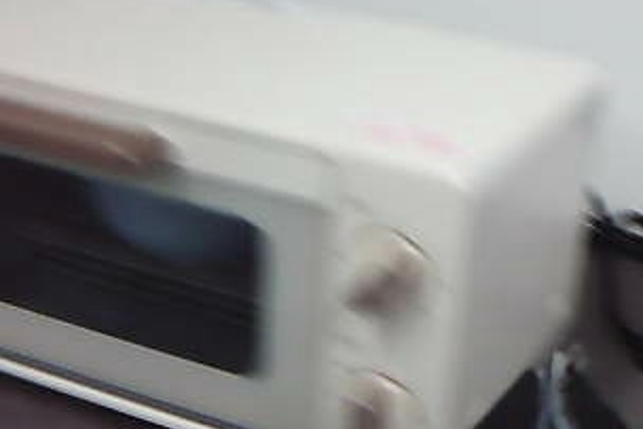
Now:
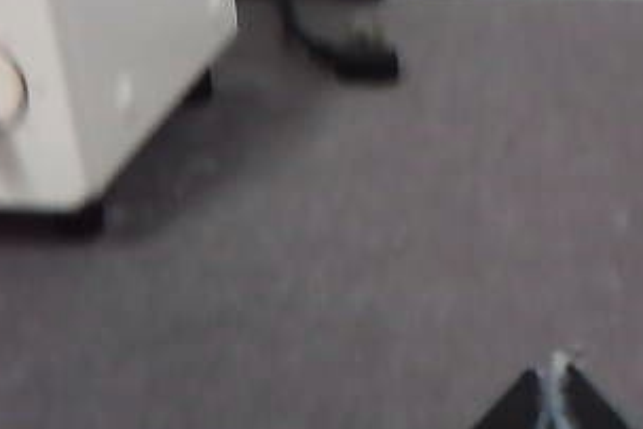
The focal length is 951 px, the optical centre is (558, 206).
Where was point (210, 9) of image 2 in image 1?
[548, 312]
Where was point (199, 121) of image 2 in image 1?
hidden
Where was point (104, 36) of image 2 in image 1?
[481, 373]
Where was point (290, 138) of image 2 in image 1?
out of view
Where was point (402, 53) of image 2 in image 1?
out of view
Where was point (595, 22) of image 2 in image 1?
out of view
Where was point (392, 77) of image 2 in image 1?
out of view
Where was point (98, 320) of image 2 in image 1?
out of view
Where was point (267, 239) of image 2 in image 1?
out of view
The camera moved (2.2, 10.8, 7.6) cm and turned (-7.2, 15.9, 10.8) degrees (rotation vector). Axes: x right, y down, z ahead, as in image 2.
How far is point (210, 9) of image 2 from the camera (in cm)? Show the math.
Match in image 1: (548, 312)
Lens distortion: small
Corrected for the turn = (548, 312) rotated by (7.2, -15.9, -10.8) degrees = (288, 219)
Parallax in y = 219 - 9 = 210 px
Pixels from centre = 219 - 206 = 13 px
Depth = (focal length * move down - pixels from centre * move ahead) / parallax = (951 * 10.8 - 13 * 7.6) / 210 = (10270.8 - 98.8) / 210 = 10172 / 210 = 48.4 cm
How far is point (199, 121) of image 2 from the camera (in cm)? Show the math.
Match in image 1: hidden, so can't triangulate
Depth: about 50.0 cm
